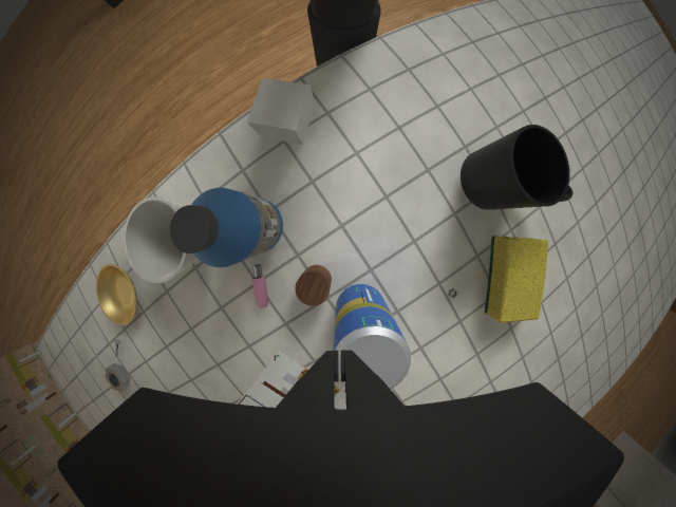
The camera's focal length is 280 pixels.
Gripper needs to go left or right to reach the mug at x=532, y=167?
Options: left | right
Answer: right
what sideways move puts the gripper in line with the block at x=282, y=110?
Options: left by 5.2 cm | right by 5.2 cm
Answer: left by 5.2 cm
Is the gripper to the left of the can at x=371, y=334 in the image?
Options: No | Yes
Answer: Yes
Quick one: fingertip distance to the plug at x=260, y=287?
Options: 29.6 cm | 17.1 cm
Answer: 17.1 cm
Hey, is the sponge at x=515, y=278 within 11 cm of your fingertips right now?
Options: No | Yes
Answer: No
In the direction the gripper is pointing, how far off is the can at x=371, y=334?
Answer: 2.8 cm
